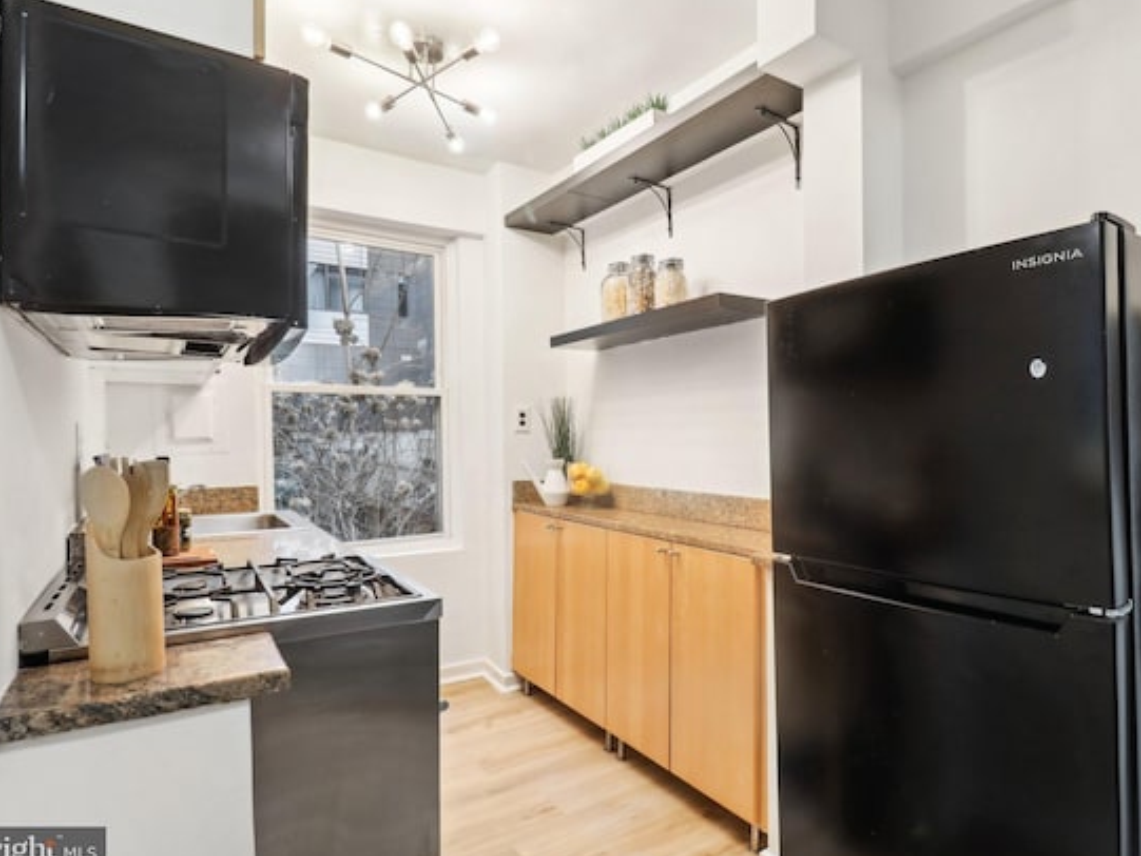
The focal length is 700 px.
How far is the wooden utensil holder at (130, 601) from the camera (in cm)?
105.6
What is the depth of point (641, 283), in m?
2.871
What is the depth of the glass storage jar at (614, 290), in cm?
299.8
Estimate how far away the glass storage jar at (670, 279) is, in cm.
280.9
